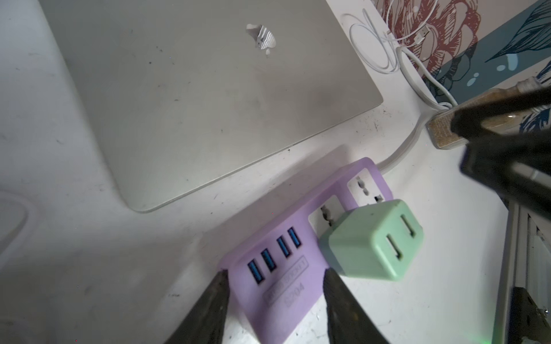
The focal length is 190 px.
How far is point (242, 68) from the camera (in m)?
0.171
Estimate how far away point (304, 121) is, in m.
0.186
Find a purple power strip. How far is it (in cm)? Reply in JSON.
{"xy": [286, 283], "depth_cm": 11.2}
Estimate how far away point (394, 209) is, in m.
0.106
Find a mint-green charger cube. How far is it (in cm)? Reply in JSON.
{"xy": [372, 247], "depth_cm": 9.4}
